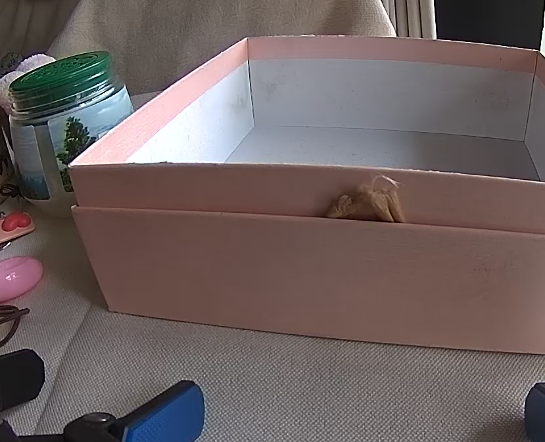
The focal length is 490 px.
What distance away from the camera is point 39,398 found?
0.545 ft

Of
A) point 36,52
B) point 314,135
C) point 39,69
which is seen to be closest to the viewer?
point 39,69

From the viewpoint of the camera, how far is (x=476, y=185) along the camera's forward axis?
0.424 feet

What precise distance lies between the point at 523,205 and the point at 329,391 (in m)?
0.087

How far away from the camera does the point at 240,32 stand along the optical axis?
1.331ft

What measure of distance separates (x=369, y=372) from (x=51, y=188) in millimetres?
202

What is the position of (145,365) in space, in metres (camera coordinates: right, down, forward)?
(-0.049, 0.053, 0.176)

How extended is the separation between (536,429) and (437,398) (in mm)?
39

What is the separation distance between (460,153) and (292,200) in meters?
0.185

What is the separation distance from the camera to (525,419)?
126 millimetres

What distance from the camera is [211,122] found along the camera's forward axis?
0.284 meters

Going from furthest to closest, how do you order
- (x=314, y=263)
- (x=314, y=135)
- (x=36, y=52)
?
(x=36, y=52) → (x=314, y=135) → (x=314, y=263)

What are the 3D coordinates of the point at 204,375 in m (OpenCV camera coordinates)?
(-0.026, 0.054, 0.168)

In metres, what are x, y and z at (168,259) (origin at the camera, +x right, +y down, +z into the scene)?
(-0.038, 0.013, 0.173)

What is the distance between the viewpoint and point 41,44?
3.453 feet

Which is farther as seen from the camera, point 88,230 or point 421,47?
point 421,47

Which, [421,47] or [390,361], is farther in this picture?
[421,47]

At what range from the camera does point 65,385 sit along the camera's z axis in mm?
170

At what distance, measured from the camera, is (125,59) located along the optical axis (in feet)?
1.431

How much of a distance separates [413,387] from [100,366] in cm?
11.7

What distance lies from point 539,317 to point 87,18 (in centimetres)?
43.8

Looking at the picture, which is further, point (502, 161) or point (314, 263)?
point (502, 161)

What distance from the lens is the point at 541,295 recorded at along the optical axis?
0.140 meters
